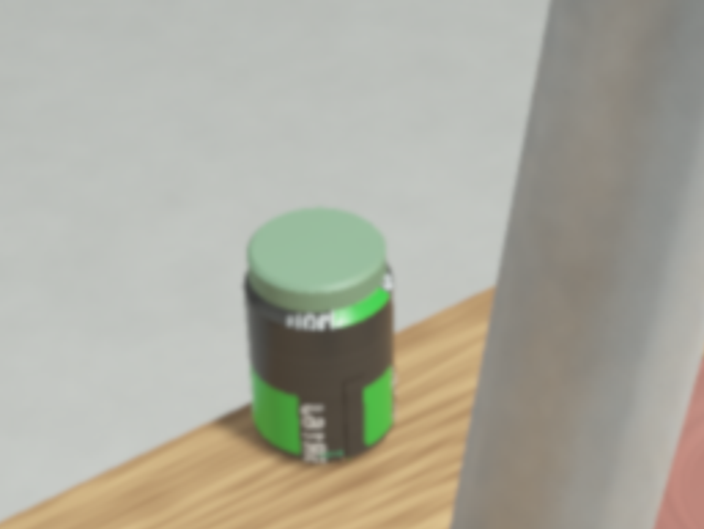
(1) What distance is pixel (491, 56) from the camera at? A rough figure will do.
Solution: 2.6m
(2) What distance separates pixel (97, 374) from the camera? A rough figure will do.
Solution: 2.1m
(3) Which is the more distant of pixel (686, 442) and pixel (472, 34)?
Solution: pixel (472, 34)
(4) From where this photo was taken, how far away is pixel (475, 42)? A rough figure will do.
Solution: 2.6m
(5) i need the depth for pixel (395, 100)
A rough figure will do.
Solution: 2.5m
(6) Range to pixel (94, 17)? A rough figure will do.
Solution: 2.6m
